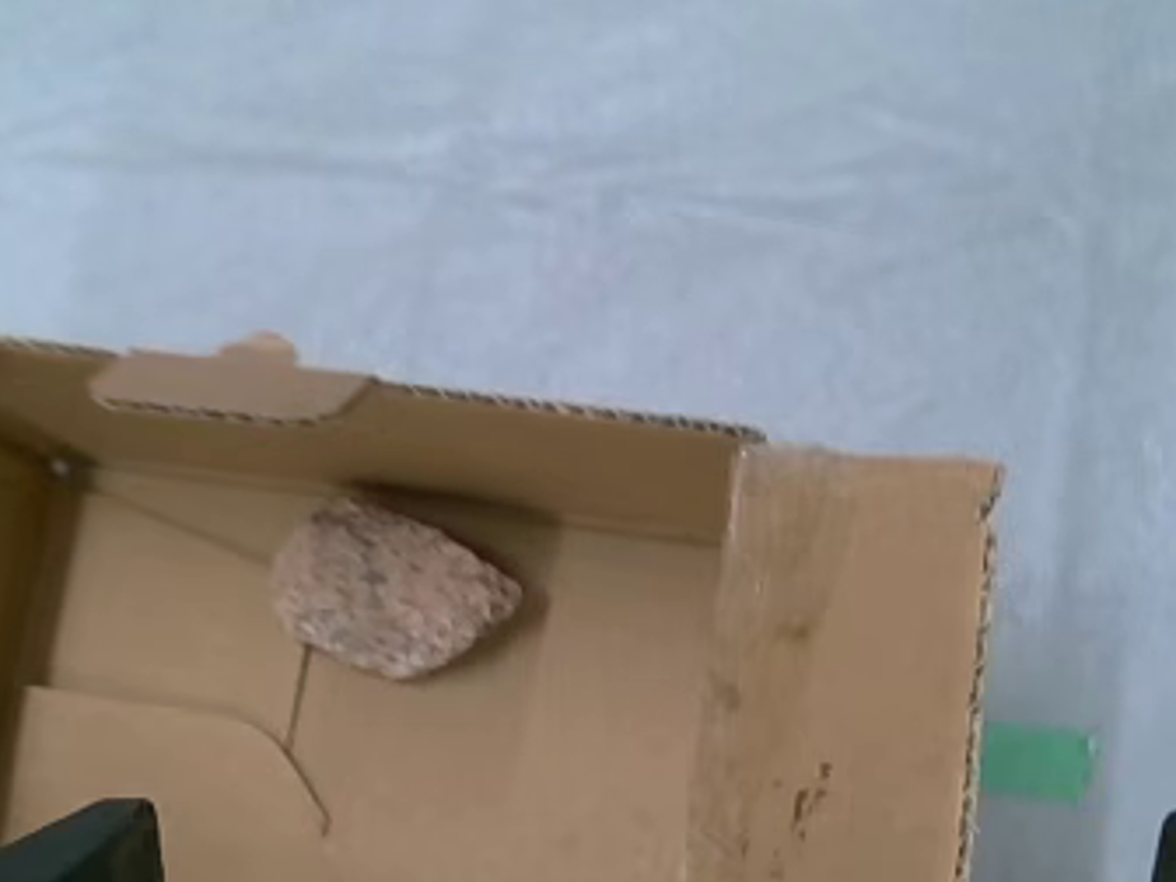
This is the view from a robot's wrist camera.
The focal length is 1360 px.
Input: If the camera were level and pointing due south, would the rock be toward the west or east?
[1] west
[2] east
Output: 2
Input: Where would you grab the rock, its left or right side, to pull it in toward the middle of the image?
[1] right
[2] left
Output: 1
